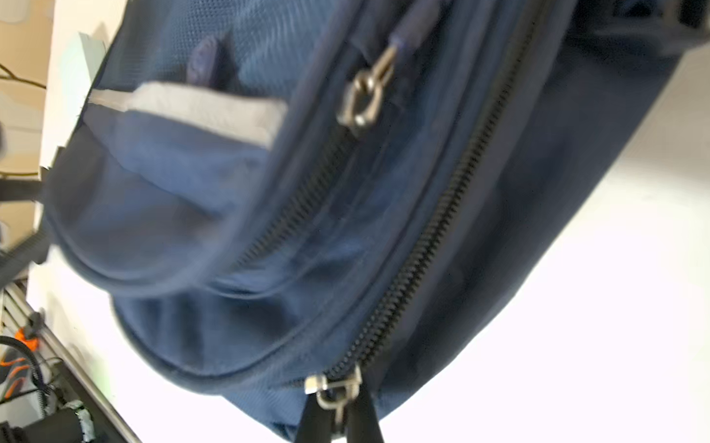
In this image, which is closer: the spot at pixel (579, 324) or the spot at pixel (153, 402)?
spot at pixel (579, 324)
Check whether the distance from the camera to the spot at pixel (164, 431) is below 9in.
No.
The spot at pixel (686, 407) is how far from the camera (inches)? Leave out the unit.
6.6
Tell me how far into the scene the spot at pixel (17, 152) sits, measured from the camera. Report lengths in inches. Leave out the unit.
19.6
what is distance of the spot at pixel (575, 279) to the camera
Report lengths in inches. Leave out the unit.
7.1
